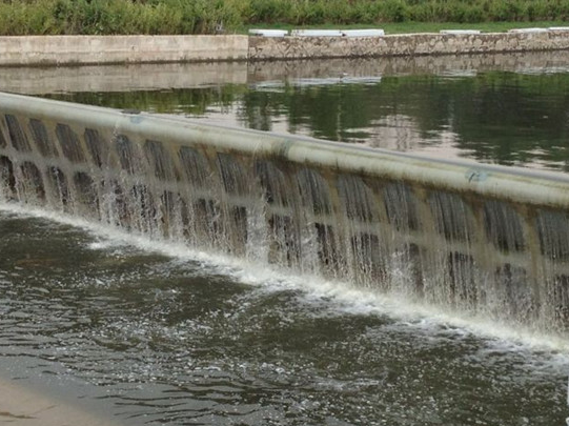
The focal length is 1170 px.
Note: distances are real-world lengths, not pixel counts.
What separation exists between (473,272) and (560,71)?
24.5 meters

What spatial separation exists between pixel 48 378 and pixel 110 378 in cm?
48

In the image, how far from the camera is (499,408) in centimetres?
850

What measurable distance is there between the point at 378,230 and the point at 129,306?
2542 mm

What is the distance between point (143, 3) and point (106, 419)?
93.6 feet

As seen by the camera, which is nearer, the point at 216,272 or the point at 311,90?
the point at 216,272

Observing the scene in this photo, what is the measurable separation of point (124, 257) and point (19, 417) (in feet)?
16.4

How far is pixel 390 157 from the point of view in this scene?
1126 centimetres

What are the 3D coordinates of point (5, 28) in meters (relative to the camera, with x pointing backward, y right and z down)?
(-28.84, -6.89, -4.55)

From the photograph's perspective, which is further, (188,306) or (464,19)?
(464,19)

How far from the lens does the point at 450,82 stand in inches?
1137

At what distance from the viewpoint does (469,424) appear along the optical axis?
821 centimetres

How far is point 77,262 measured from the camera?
12.9m

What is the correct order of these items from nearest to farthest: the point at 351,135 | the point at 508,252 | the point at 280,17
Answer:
the point at 508,252 < the point at 351,135 < the point at 280,17

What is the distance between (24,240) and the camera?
45.8 feet

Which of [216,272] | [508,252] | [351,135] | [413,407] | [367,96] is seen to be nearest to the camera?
[413,407]

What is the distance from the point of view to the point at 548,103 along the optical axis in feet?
78.1

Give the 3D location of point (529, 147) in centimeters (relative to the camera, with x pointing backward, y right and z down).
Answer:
(-1707, 356, -95)

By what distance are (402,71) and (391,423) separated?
2517 centimetres

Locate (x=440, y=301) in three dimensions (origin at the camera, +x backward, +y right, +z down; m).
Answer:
(-11.02, 1.47, 0.83)

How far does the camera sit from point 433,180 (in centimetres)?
1076

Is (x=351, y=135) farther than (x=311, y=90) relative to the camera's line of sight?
No

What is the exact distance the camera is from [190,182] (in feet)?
44.6
